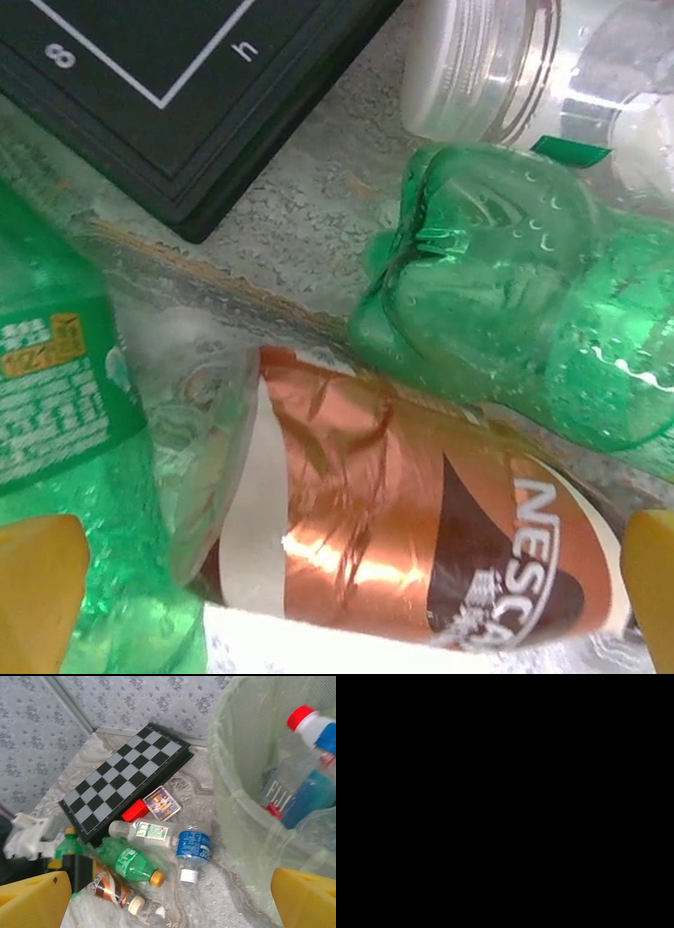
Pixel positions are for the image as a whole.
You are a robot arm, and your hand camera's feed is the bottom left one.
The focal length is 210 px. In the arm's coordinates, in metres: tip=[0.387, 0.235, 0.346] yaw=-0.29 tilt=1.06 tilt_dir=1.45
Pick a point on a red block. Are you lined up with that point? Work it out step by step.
Red block: at (135, 810)
Spot straight below the gripper: (226, 923)
Gap right in the image ≈ -0.169 m
Gap up in the image ≈ 0.234 m
Image right, in the arm's axes = (cos(yaw), sin(yaw)) = (cos(-0.29), sin(-0.29)) = (0.958, -0.286)
Image up, in the arm's axes = (-sin(yaw), cos(yaw)) = (0.286, 0.958)
Move = gap right * image right + gap up * image up = -0.169 * (0.958, -0.286) + 0.234 * (0.286, 0.958) = (-0.095, 0.273) m
Target = tip + move = (0.387, 0.235) + (-0.095, 0.273) = (0.292, 0.508) m
Distance to move = sqrt((-0.095)^2 + 0.273^2) = 0.289 m
Lined up (within 0.02 m)? 0.289 >= 0.02, so no
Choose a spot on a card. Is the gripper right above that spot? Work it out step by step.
Card: at (161, 803)
Spot straight below the gripper: (226, 923)
Gap right in the image ≈ -0.107 m
Gap up in the image ≈ 0.251 m
Image right, in the arm's axes = (cos(yaw), sin(yaw)) = (cos(-0.29), sin(-0.29)) = (0.958, -0.286)
Image up, in the arm's axes = (-sin(yaw), cos(yaw)) = (0.286, 0.958)
Move = gap right * image right + gap up * image up = -0.107 * (0.958, -0.286) + 0.251 * (0.286, 0.958) = (-0.031, 0.271) m
Target = tip + move = (0.387, 0.235) + (-0.031, 0.271) = (0.356, 0.506) m
Distance to move = sqrt((-0.031)^2 + 0.271^2) = 0.273 m
Lined up (within 0.02 m)? 0.273 >= 0.02, so no
